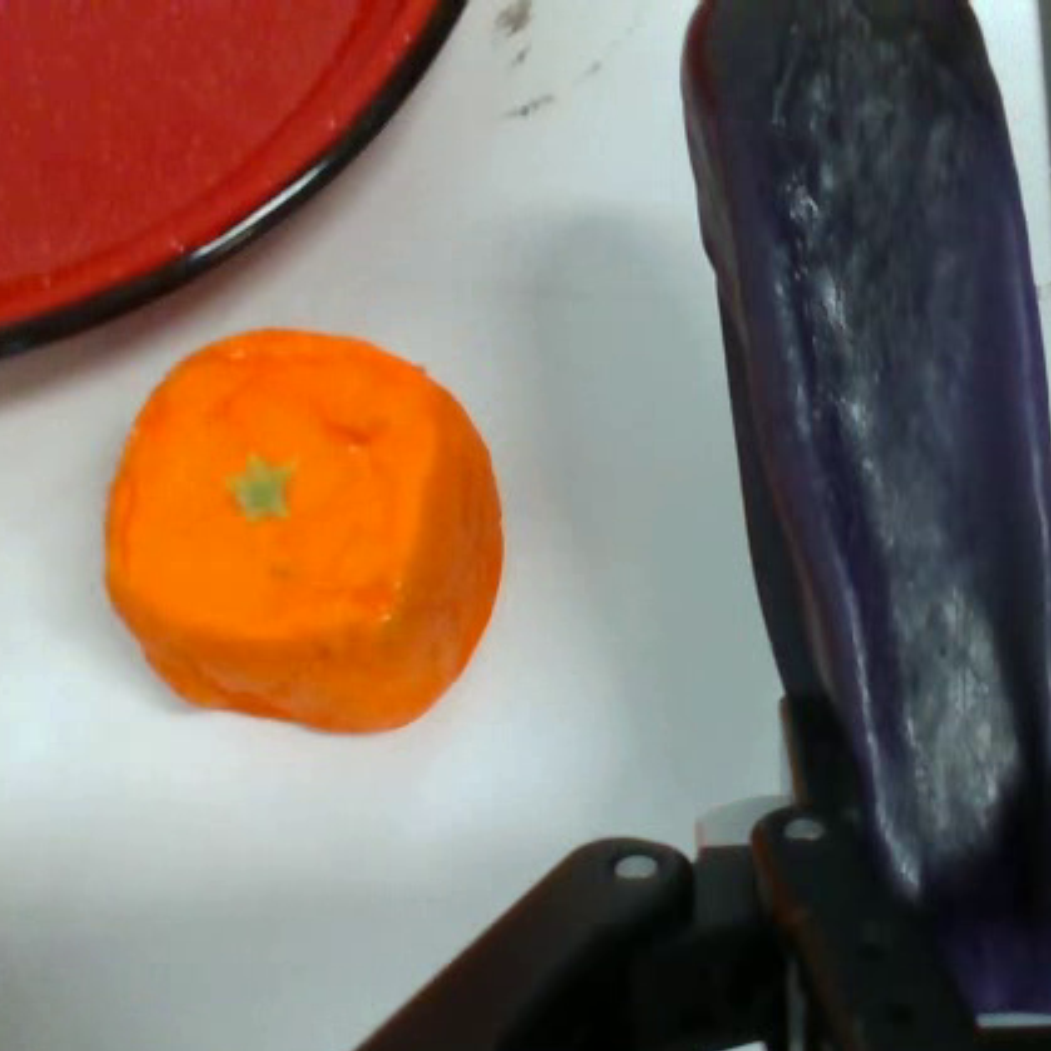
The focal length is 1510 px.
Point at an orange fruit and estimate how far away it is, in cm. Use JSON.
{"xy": [304, 525], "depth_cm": 22.4}
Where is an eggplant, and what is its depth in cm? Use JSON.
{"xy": [894, 475], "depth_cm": 17.5}
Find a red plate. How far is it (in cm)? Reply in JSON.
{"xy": [94, 154], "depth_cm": 28.1}
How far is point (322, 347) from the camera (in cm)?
23.3
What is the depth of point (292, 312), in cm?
28.4
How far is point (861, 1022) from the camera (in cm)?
10.9
